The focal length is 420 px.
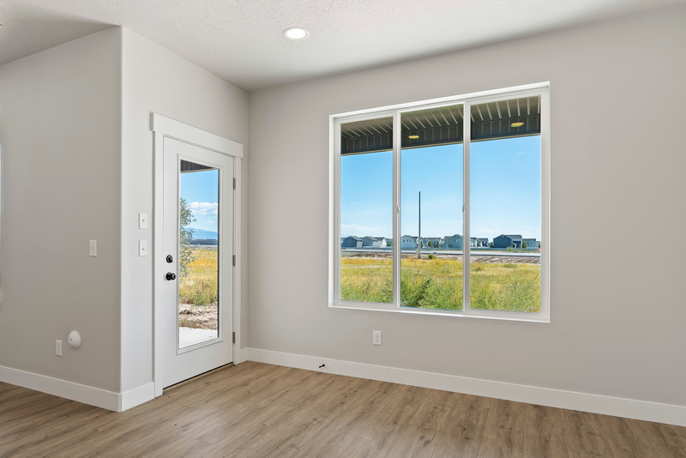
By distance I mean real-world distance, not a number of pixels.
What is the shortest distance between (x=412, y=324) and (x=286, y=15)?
8.68 ft

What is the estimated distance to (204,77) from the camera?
389 cm

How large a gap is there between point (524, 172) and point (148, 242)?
3086 millimetres

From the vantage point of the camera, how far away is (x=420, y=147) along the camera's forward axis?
392 centimetres

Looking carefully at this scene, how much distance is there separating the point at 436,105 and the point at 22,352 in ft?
13.8

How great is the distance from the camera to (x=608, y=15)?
3.17 meters

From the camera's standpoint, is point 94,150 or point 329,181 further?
point 329,181

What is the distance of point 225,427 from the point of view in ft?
8.81

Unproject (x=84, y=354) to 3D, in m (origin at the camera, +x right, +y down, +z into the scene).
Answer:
(-2.01, 0.97, 3.07)

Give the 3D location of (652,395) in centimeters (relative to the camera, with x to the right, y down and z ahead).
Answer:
(213, 116, 302)

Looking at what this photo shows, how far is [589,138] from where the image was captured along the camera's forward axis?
3254 mm

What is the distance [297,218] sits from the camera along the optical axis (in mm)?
4205

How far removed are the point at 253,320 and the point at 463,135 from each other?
2.73 metres

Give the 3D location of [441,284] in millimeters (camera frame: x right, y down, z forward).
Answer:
(862, 496, 3775)

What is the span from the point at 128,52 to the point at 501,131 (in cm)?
302

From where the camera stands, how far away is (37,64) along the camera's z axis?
3452mm

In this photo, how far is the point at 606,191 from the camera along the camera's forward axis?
319cm

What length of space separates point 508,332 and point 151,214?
118 inches

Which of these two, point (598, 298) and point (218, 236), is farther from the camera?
point (218, 236)

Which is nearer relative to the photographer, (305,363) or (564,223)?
(564,223)

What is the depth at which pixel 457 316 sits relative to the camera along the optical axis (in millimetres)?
3562
